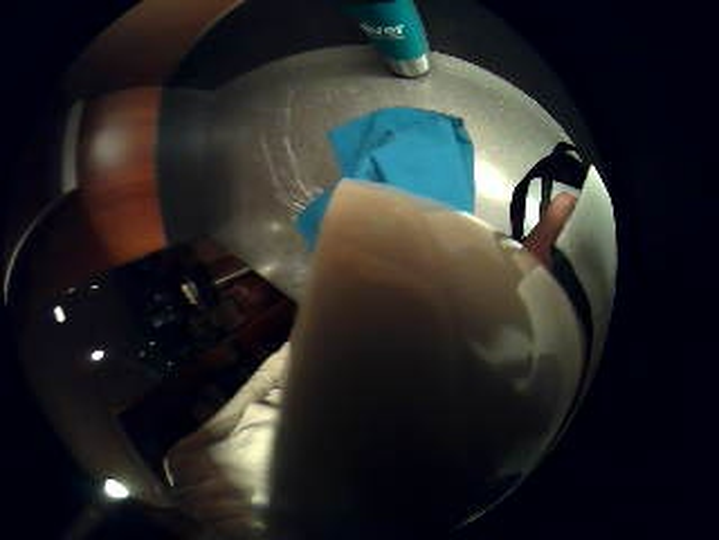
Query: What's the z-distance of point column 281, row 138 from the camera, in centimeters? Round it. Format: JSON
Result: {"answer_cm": 33}
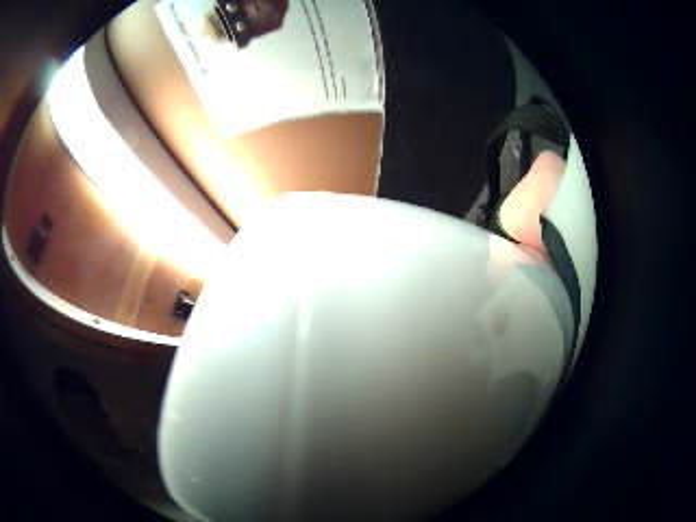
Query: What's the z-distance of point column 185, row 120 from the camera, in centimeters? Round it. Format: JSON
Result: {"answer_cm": 19}
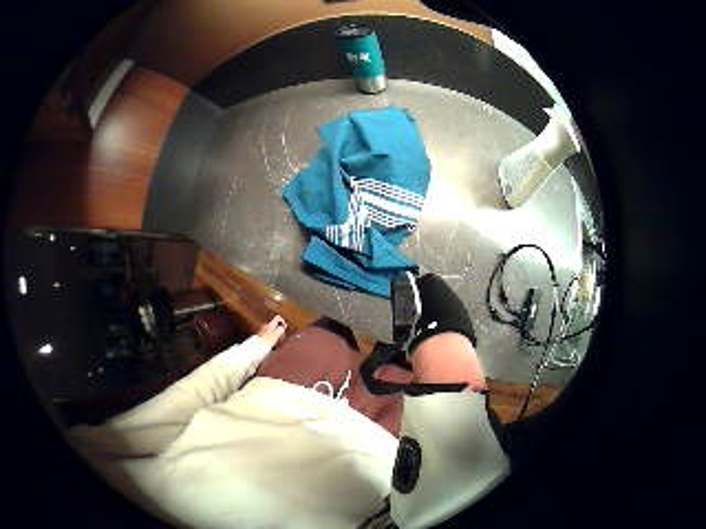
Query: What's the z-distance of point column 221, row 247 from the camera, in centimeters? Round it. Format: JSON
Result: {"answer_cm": 49}
